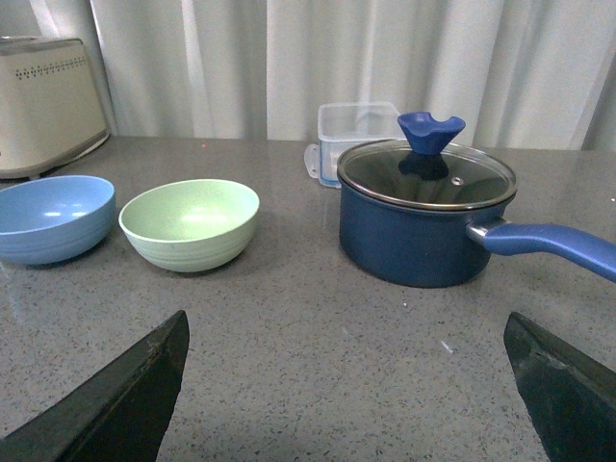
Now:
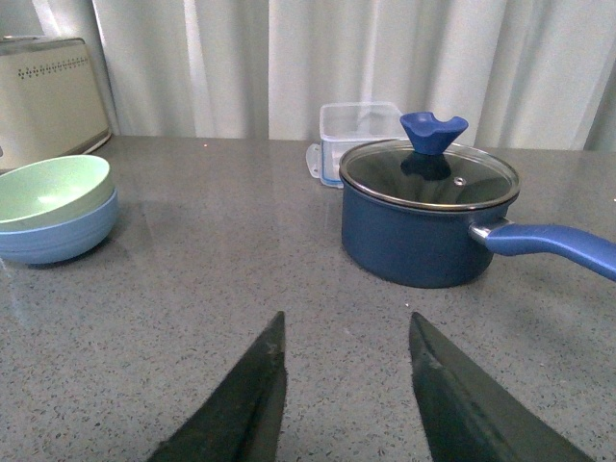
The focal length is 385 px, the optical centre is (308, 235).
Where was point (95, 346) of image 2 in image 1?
[93, 346]
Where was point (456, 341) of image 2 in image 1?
[454, 340]
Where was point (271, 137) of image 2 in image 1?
[270, 137]
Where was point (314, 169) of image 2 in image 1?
[312, 170]
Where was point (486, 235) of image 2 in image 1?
[483, 234]
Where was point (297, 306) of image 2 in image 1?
[296, 306]
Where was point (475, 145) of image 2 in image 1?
[473, 145]
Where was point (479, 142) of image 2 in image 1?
[477, 142]
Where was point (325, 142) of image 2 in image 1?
[323, 143]
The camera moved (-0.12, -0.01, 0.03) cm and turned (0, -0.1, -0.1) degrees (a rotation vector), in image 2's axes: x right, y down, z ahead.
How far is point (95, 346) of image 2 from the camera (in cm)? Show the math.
Match in image 1: (93, 346)
Lens distortion: small
With the camera's turn undone = (93, 346) rotated by (0, 0.1, 0.1) degrees = (94, 346)
Disparity in x = 94 - 95 = -1 px, too small to triangulate
Depth by eye ≈ 29.0 cm
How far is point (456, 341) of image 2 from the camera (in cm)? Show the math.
Match in image 1: (454, 340)
Lens distortion: small
With the camera's turn undone = (454, 340) rotated by (0, 0.1, 0.1) degrees = (455, 340)
Disparity in x = 455 - 456 = -1 px, too small to triangulate
Depth by eye ≈ 29.5 cm
